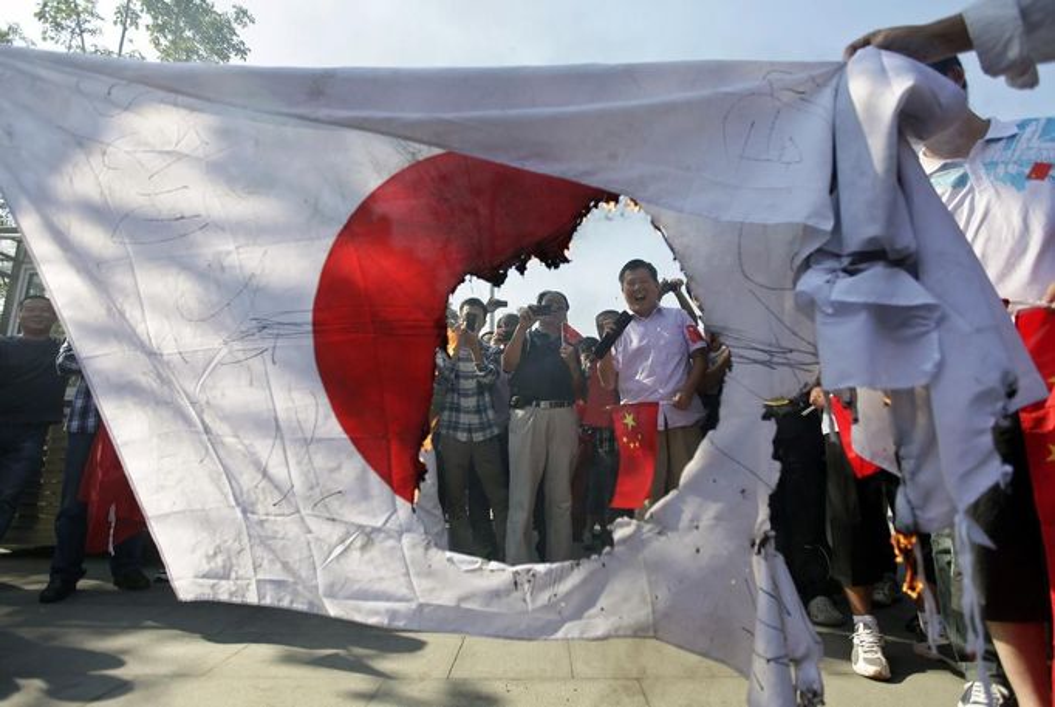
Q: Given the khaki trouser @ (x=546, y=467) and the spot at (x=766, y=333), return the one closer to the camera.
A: the spot at (x=766, y=333)
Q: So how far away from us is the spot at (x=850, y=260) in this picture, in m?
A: 2.12 metres
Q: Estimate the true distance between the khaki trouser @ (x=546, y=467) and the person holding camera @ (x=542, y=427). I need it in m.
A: 0.25 metres
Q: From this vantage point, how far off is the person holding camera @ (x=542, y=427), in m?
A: 4.85 metres
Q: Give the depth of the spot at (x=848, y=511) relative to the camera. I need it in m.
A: 3.77 metres
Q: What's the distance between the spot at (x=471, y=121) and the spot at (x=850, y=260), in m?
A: 1.13 metres
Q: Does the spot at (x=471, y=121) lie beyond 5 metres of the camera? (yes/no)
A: no
